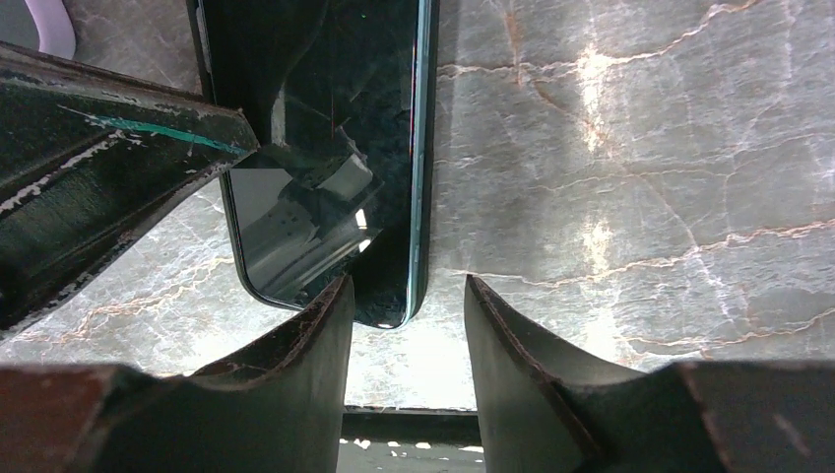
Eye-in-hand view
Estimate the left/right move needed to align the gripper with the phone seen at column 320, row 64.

Best guess: 2.6 centimetres to the left.

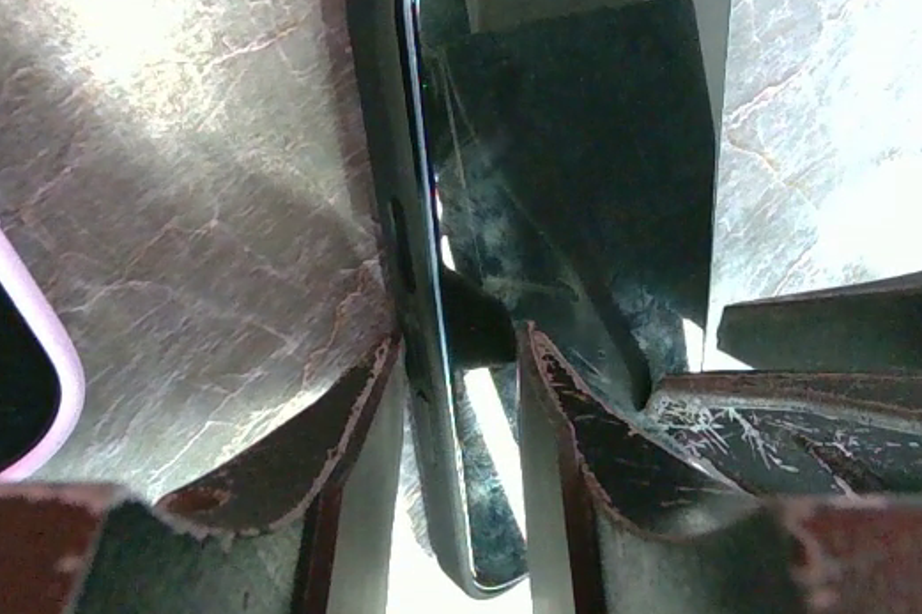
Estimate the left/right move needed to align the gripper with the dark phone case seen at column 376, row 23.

Best guess: 1.2 centimetres to the left.

